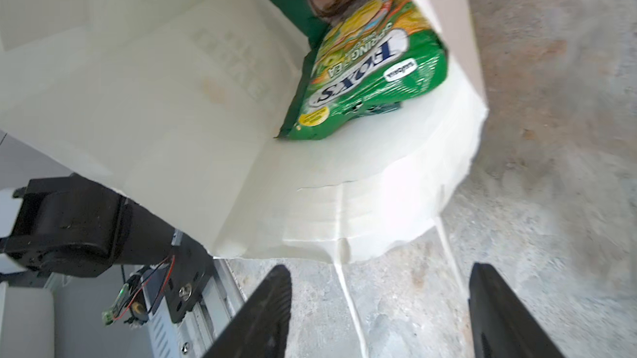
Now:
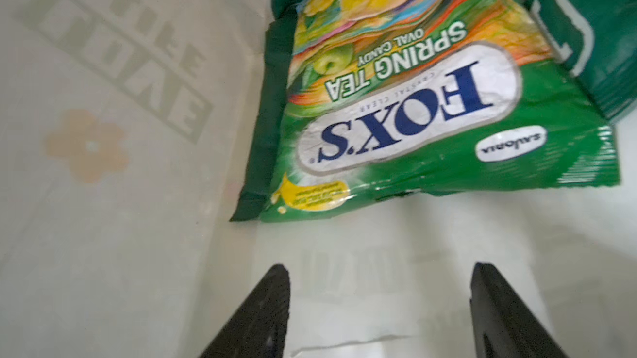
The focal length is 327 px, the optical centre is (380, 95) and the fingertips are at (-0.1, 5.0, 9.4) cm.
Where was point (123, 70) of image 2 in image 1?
[227, 64]
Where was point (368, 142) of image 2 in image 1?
[341, 89]
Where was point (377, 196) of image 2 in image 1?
[342, 111]
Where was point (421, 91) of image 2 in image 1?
[368, 59]
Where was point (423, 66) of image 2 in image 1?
[371, 48]
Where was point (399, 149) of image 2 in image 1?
[353, 86]
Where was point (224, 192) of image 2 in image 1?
[272, 129]
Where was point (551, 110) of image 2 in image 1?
[419, 50]
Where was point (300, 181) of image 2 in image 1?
[307, 111]
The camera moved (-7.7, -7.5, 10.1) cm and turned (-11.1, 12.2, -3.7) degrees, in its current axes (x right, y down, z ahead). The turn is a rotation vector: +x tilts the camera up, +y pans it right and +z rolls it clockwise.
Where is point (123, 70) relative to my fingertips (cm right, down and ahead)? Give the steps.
In image 1: (227, 64)
Lens distortion: small
Without the rotation = (227, 64) rotated by (11.1, -12.2, 3.7) degrees = (126, -26)
Parallax in y = -26 - 70 = -96 px
Pixels from centre = -26 - 95 = -121 px
Depth = (focal length * move down - pixels from centre * move ahead) / parallax = (327 * (-7.5) - (-121) * 10.1) / (-96) = (-2452.5 - (-1222.1)) / (-96) = -1230.4 / (-96) = 12.8 cm
Right of the camera = (x - centre x) * depth / focal length = (123 - 380) * 12.8 / 327 = -10.1 cm
Down from the camera = (y - centre y) * depth / focal length = (70 - 95) * 12.8 / 327 = -1.0 cm
From the fingertips = (right, down, depth) - fingertips = (-10.1, -1.0, 12.8) - (-0.1, 5.0, 9.4) = (-10.0, -6.0, 3.4) cm
Between the fingers? no
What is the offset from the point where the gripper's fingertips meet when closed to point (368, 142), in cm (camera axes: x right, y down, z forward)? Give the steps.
In image 1: (341, 89)
Lens distortion: small
Without the rotation = (341, 89) rotated by (11.1, -12.2, 3.7) degrees = (268, 17)
Parallax in y = 17 - 142 = -125 px
Pixels from centre = 17 - 95 = -78 px
Depth = (focal length * move down - pixels from centre * move ahead) / parallax = (327 * (-7.5) - (-78) * 10.1) / (-125) = (-2452.5 - (-787.8)) / (-125) = -1664.7 / (-125) = 13.3 cm
Right of the camera = (x - centre x) * depth / focal length = (368 - 380) * 13.3 / 327 = -0.5 cm
Down from the camera = (y - centre y) * depth / focal length = (142 - 95) * 13.3 / 327 = 1.9 cm
From the fingertips = (right, down, depth) - fingertips = (-0.5, 1.9, 13.3) - (-0.1, 5.0, 9.4) = (-0.4, -3.1, 3.9) cm
Between the fingers? no
